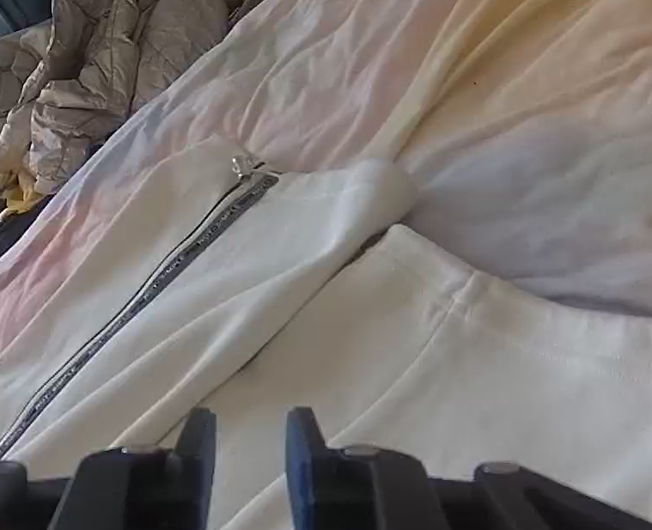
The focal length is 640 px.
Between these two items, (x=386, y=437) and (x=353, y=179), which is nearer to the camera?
(x=386, y=437)

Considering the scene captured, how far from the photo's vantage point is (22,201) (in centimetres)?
123.9

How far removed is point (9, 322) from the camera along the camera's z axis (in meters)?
0.511

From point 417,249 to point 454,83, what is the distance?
0.588 ft

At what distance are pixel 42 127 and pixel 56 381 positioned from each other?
2.862 ft

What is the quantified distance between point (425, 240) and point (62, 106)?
1.036 meters

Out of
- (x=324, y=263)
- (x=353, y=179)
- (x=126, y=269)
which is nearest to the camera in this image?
(x=324, y=263)

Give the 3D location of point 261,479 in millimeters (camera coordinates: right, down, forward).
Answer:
(-26, 92, 263)

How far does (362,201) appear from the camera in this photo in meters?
0.351

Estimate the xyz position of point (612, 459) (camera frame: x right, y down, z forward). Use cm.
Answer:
(9.8, 6.4, 19.3)

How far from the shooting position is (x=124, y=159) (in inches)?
23.48

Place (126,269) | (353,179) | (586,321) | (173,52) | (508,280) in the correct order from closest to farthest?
(586,321) < (508,280) < (353,179) < (126,269) < (173,52)

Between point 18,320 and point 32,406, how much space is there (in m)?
0.136

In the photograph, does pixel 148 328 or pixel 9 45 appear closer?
pixel 148 328

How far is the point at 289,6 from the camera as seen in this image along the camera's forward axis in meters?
0.659

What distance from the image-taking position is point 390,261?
0.314 metres

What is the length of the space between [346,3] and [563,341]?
0.459 metres

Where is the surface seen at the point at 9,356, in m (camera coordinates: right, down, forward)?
(-0.250, 0.073, 0.464)

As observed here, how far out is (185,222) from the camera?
0.465 metres

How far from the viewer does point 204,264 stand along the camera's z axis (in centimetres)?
41.6

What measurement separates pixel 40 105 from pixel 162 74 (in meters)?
0.260

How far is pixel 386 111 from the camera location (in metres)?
0.450
